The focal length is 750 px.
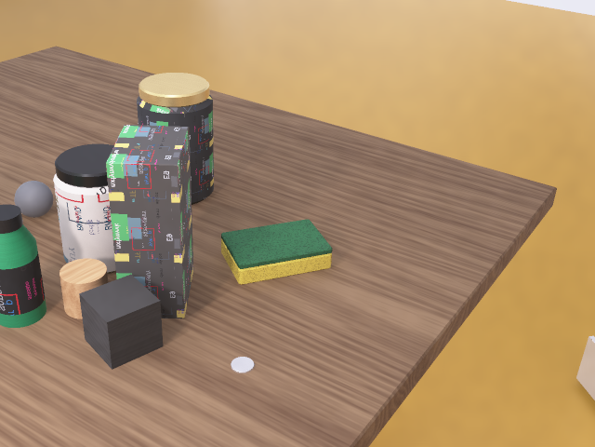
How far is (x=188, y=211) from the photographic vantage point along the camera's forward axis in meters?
0.722

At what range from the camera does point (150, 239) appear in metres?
0.672

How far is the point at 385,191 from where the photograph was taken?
967 millimetres

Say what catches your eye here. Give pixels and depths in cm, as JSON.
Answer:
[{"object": "block", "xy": [122, 320], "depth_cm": 63.6}, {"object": "ball", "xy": [33, 198], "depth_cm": 84.5}, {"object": "cylinder", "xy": [80, 281], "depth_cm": 69.3}, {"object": "coin", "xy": [242, 365], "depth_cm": 66.0}]

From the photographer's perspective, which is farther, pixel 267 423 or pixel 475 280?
pixel 475 280

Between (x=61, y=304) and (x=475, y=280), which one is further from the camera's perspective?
(x=475, y=280)

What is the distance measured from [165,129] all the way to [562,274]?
1630mm

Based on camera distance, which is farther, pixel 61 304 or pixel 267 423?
pixel 61 304

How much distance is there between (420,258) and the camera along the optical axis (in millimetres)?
830

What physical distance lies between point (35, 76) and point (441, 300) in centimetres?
86.0

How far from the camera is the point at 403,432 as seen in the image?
1.526m

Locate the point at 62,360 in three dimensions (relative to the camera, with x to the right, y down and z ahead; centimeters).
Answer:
(-20.8, 12.1, 65.8)

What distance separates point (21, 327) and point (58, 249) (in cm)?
13.8

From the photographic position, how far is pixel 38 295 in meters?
0.696

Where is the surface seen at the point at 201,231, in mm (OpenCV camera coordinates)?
(-111, 9, 861)

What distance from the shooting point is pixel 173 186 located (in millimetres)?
645

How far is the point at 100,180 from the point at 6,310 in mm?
149

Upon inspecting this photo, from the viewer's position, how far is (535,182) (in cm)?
100.7
